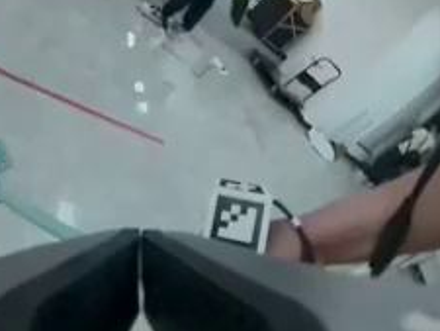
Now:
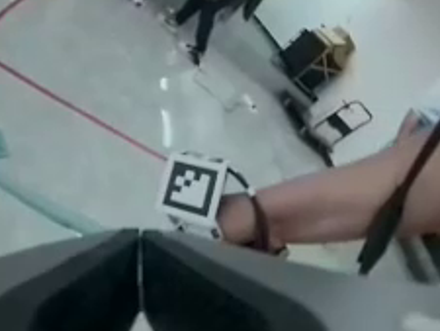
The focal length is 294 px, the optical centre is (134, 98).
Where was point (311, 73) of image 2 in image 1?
[279, 31]
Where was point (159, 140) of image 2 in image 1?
[128, 111]
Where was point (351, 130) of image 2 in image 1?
[320, 86]
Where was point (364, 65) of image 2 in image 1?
[332, 21]
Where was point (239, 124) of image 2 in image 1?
[210, 87]
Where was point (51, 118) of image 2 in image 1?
[13, 101]
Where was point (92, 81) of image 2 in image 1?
[54, 56]
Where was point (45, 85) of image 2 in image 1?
[4, 66]
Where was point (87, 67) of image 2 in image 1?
[47, 42]
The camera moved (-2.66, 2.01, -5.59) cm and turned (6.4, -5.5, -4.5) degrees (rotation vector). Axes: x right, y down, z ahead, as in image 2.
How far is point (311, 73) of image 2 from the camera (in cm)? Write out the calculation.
Match in image 1: (279, 31)
Lens distortion: too large to triangulate
Estimated depth: about 360.4 cm
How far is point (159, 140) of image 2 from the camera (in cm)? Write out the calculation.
Match in image 1: (128, 111)
Lens distortion: small
Corrected for the turn = (128, 111) rotated by (-6.4, 5.5, 4.5) degrees = (154, 145)
Parallax in x = 154 - 159 = -5 px, too small to triangulate
Estimated depth: about 148.0 cm
